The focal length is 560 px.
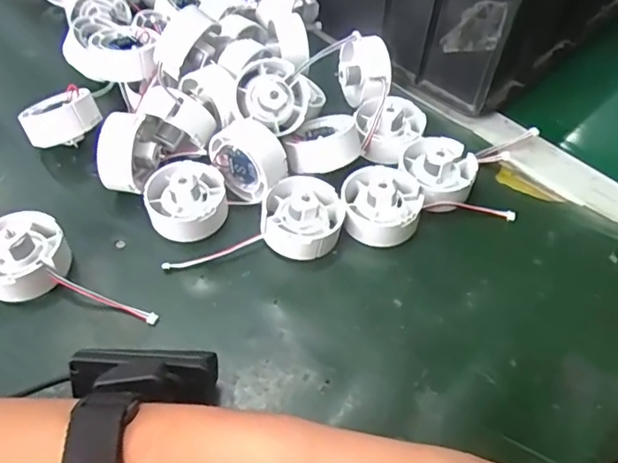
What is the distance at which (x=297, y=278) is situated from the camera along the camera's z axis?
14.36 inches

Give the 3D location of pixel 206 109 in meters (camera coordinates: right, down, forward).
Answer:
(-0.075, -0.090, 0.405)

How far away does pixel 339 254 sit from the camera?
1.250ft

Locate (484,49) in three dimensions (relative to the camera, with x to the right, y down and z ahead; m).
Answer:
(0.132, -0.137, 0.422)

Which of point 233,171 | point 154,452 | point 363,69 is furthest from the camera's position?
point 363,69

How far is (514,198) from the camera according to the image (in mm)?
413

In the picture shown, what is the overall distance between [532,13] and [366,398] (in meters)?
0.30

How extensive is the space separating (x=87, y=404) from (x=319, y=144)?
9.15 inches

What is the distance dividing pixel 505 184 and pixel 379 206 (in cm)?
11.1

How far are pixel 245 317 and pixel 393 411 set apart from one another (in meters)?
0.10

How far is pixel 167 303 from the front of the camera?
0.35m

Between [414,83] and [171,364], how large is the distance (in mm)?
322

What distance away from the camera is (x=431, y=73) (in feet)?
1.54

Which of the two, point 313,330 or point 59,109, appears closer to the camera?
point 313,330

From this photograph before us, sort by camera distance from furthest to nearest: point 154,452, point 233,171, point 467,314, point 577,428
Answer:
point 233,171
point 467,314
point 577,428
point 154,452

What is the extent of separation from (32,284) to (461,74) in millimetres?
351

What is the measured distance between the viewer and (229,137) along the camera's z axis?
1.234ft

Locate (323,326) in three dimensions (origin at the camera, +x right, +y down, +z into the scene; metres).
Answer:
(0.008, 0.057, 0.341)

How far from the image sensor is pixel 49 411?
0.24 metres

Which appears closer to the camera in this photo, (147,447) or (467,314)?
(147,447)

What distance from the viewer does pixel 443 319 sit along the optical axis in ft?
1.15

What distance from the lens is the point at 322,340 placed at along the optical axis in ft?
1.10
